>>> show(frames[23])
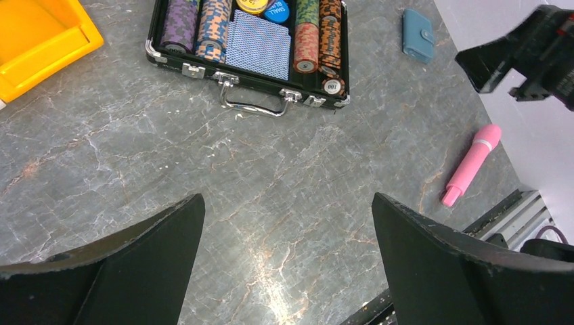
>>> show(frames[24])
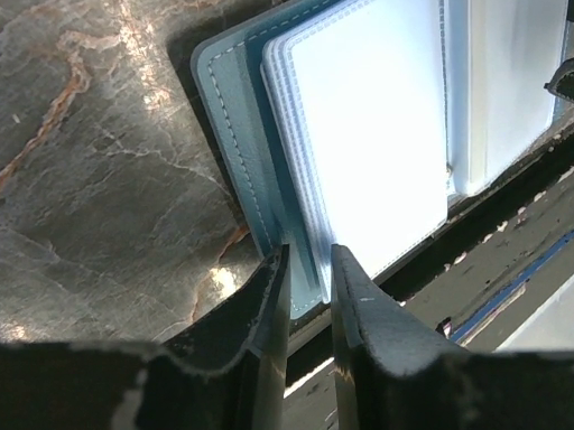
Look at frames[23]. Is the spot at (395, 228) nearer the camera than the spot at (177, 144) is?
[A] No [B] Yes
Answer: [B] Yes
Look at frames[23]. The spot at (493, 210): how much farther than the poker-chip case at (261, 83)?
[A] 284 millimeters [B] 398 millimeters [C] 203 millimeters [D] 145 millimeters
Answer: [C] 203 millimeters
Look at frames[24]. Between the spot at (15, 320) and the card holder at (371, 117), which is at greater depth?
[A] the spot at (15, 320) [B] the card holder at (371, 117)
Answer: [B] the card holder at (371, 117)
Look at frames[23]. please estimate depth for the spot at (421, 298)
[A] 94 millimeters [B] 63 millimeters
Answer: [A] 94 millimeters
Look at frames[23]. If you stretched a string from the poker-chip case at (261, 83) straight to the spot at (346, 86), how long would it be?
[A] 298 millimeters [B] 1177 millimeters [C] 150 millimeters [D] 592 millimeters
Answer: [C] 150 millimeters
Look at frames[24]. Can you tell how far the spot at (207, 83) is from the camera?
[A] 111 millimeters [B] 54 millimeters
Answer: [A] 111 millimeters
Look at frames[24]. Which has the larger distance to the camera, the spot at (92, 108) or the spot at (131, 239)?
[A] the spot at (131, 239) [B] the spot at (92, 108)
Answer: [A] the spot at (131, 239)
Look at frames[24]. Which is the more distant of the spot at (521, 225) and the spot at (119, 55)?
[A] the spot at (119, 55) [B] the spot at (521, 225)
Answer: [B] the spot at (521, 225)
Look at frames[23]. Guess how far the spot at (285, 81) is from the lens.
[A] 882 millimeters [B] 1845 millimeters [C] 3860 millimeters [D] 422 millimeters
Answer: [D] 422 millimeters
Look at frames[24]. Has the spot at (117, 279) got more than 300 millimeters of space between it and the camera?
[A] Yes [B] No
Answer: [B] No
